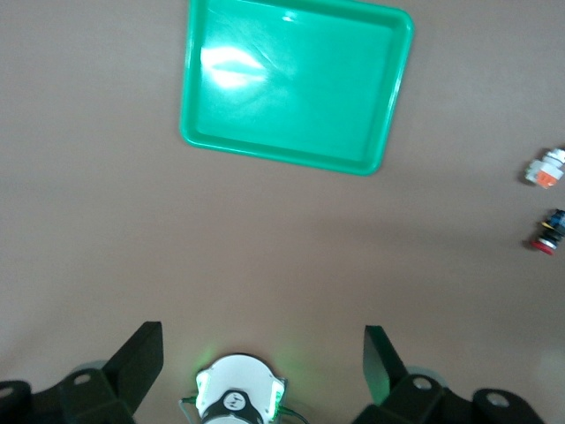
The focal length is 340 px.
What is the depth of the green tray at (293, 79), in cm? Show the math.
Physical span ≈ 33.4 cm
Opposite edges: (186, 58), (396, 94)
Apparent span = sqrt((396 - 186)^2 + (94 - 58)^2) = 213 px
Distance from the camera = focal length * physical span / apparent span = 340 * 33.4 / 213 = 53.3 cm
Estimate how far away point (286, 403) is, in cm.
76.4
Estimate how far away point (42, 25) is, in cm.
54.2
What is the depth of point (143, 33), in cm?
54.2
